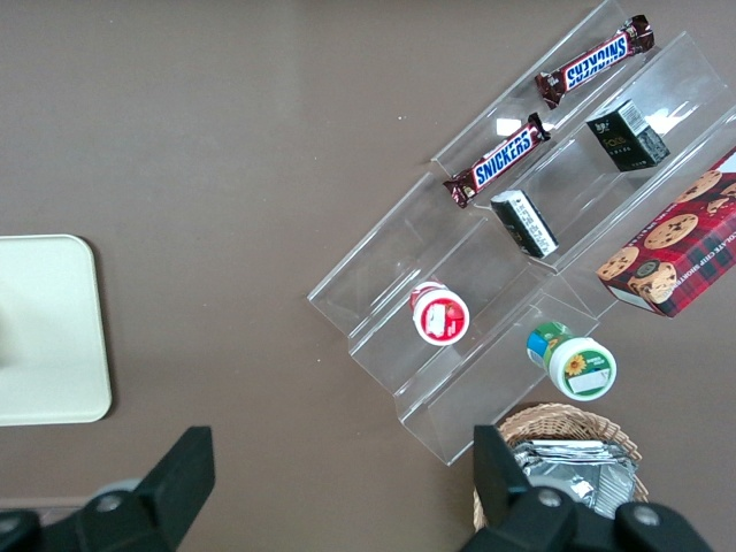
Could you estimate how far the spot at (393, 174) is from the camera? Round it.
=> 23 in, roughly.
Is the spot at (193, 251) more distant from the camera than 30 in? Return a boolean.
=> false
Compare the spot at (545, 255) with the spot at (503, 277): which one is closer to the camera?
=> The spot at (545, 255), it seems.
If I'm looking through this camera, how far away is the spot at (253, 237)? Round it.
=> Its depth is about 24 in.
Is the spot at (170, 340) at less than 19 in from the camera? Return a boolean.
=> false
Looking at this photo, what's the depth of the spot at (90, 314)? Round it.
=> About 24 in.
How far is the spot at (193, 251) away from the spot at (393, 174)? Round it.
=> Close to 11 in.
